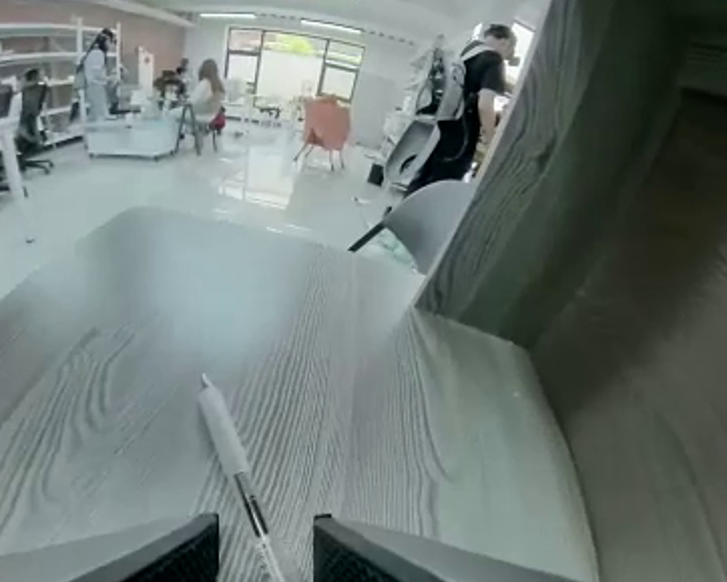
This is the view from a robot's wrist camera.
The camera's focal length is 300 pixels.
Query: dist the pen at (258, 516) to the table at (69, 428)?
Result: 10cm
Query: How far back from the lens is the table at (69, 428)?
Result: 9cm
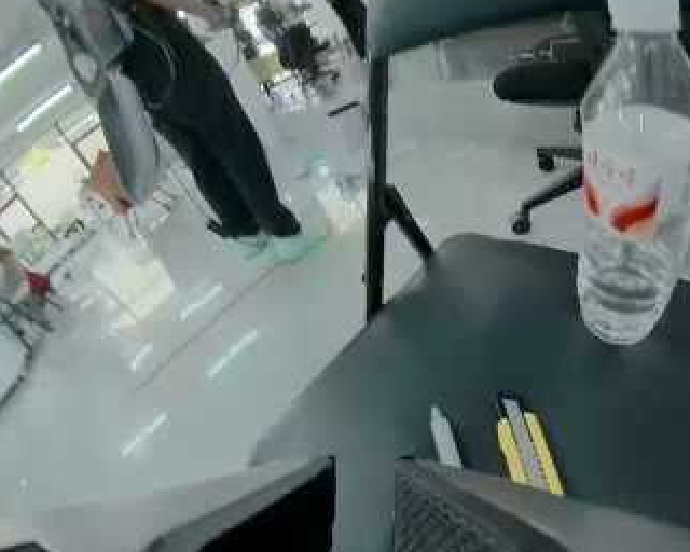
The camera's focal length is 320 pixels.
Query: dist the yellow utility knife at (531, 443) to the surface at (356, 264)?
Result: 109cm
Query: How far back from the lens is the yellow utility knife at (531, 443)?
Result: 19cm
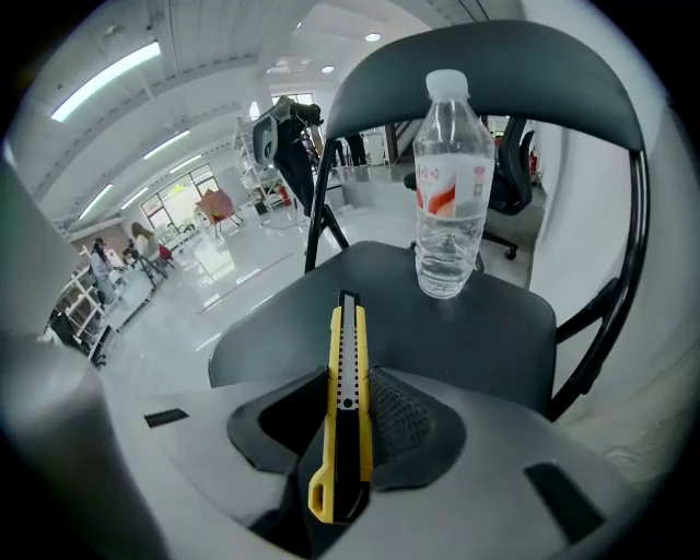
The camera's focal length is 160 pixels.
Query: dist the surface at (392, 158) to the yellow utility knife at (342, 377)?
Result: 418cm
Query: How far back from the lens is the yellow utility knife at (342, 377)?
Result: 10cm
